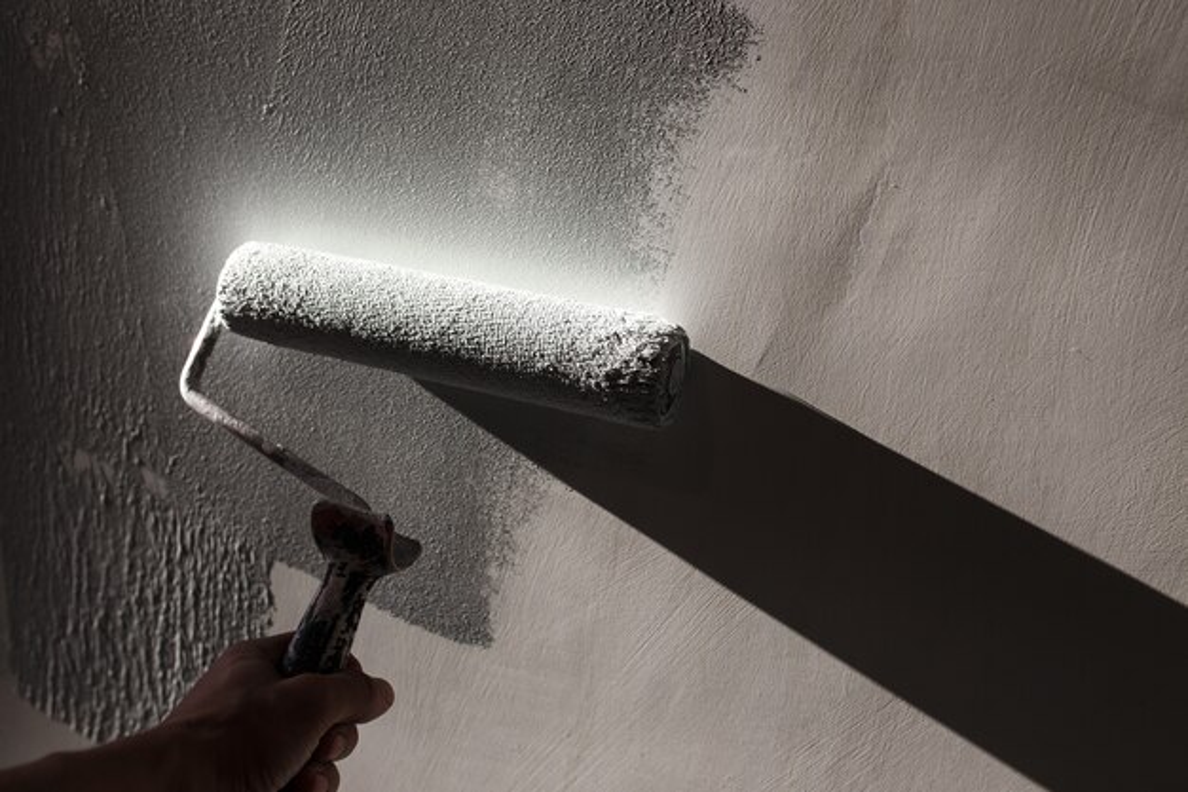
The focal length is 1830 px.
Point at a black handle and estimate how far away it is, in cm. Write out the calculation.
Position in the image: (329, 622)
Endpoints: (302, 673), (357, 568)
Size in the image = √((357 − 302)² + (673 − 568)²) = 119 px
True size ≈ 6.1 cm
Depth = focal length × true size ÷ size in the image = 1830 × 6.1 ÷ 119 = 93.8 cm
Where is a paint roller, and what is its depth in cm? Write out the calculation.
Position in the image: (431, 354)
Endpoints: (207, 418), (678, 327)
Size in the image = √((678 − 207)² + (418 − 327)²) = 480 px
True size ≈ 24.7 cm
Depth = focal length × true size ÷ size in the image = 1830 × 24.7 ÷ 480 = 94.2 cm
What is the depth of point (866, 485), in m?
0.955
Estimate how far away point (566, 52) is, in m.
0.959
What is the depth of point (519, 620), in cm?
103.8
